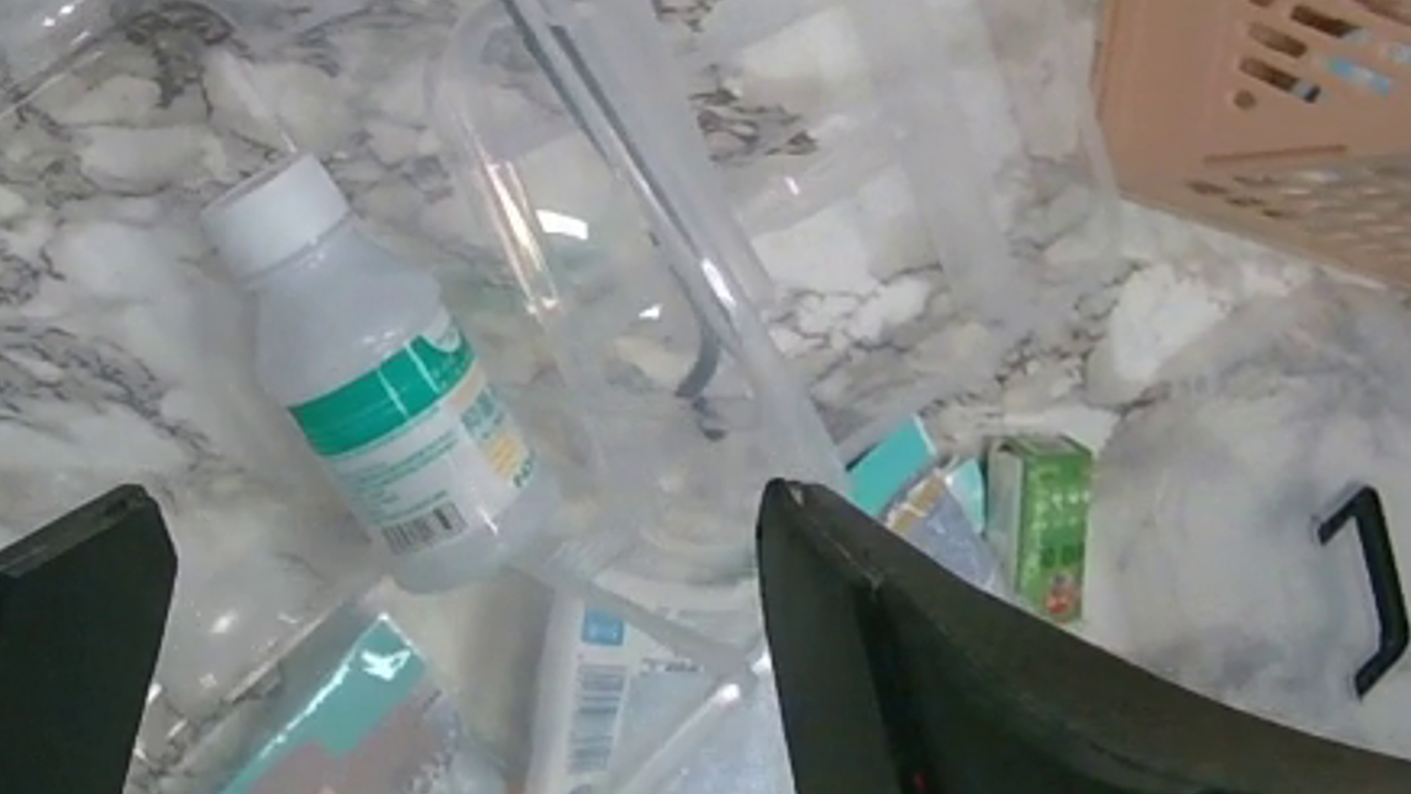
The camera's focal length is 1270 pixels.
Question: From this photo, how wide is the white bottle at (363,353)?
Answer: 0.041 m

Question: Checking: how far is the white bottle at (363,353) from the green box at (1038,472)?
Answer: 0.239 m

Question: What is the length of the white bottle at (363,353) at its widest or tallest, whichever is longer?
Answer: 0.100 m

Question: How far off is the green box at (1038,472) from whoever took this picture?
Answer: 0.400 m

